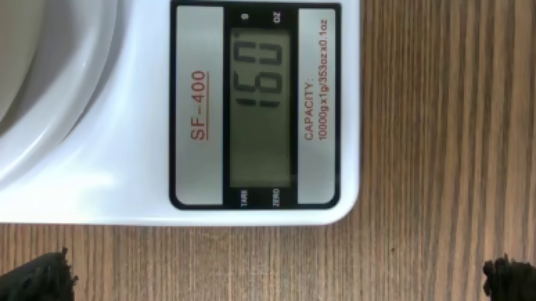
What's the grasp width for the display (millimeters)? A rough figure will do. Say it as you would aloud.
twenty millimetres
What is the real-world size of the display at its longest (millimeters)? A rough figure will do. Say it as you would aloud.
fifty-one millimetres
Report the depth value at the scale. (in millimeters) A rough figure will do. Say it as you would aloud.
one hundred forty-six millimetres
